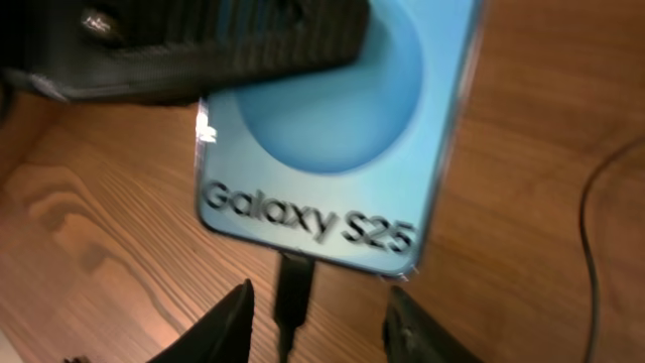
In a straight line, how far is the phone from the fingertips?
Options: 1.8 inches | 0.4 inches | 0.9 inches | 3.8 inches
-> 1.8 inches
